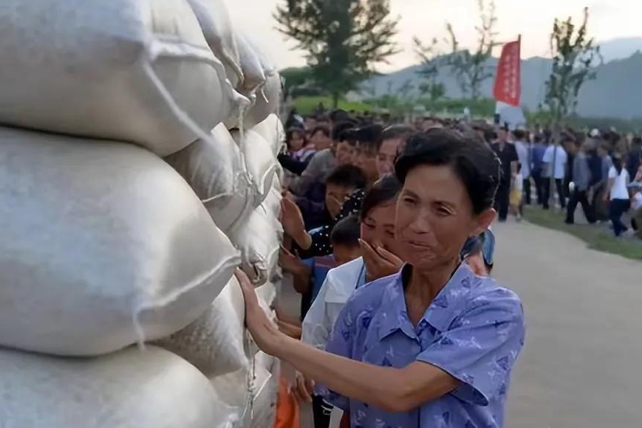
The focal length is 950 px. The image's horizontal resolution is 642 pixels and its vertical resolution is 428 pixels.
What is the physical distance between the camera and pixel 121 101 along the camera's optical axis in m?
1.41

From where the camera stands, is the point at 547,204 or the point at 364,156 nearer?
the point at 364,156

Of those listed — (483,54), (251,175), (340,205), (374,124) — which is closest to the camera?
(251,175)

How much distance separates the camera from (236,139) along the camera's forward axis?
9.12 feet

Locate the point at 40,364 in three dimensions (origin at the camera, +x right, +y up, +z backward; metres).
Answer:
(-0.42, -0.22, -1.42)

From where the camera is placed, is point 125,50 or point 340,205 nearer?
point 125,50

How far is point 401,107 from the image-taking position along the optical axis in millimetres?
33431

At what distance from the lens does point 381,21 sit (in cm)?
3652

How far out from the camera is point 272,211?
4.17 m

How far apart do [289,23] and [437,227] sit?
3549 centimetres

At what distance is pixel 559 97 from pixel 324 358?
21130 millimetres

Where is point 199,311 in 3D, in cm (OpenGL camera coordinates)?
(-21, -17, -166)

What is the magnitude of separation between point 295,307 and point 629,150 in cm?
1060

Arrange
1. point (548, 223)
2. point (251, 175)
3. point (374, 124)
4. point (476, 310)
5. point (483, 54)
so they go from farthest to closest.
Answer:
1. point (483, 54)
2. point (548, 223)
3. point (374, 124)
4. point (251, 175)
5. point (476, 310)

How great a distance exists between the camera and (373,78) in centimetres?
3734

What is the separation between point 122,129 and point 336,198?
2946 mm

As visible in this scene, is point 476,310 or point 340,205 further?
point 340,205

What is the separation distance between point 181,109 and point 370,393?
0.60 metres

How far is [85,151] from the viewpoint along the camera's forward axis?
1490 millimetres

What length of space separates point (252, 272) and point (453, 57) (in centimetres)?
3004

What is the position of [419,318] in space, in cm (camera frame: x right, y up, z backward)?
(19, -20, -180)

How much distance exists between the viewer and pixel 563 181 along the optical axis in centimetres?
1637

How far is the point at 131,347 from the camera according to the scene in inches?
62.4
